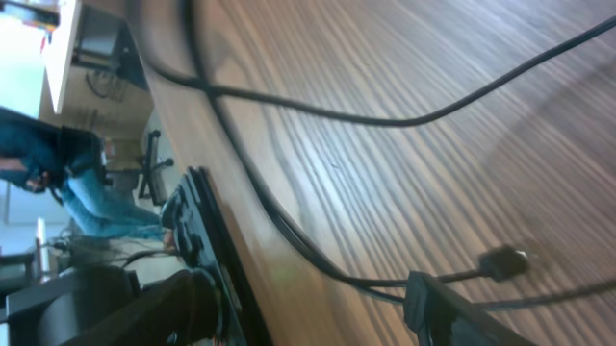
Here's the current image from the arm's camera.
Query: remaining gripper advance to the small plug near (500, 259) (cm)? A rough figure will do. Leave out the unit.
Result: 5
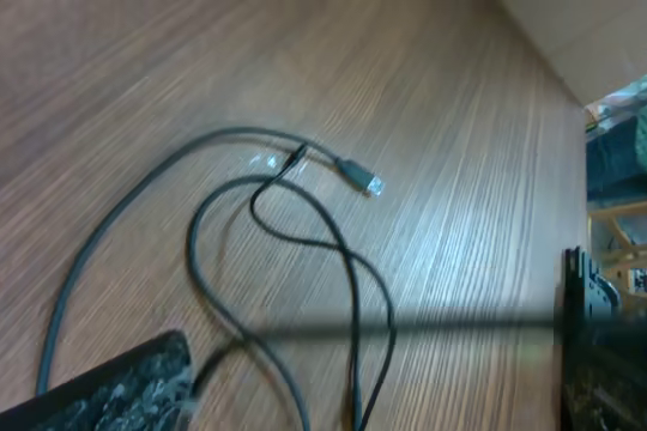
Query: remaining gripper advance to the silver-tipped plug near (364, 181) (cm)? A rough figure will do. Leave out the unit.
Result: 24
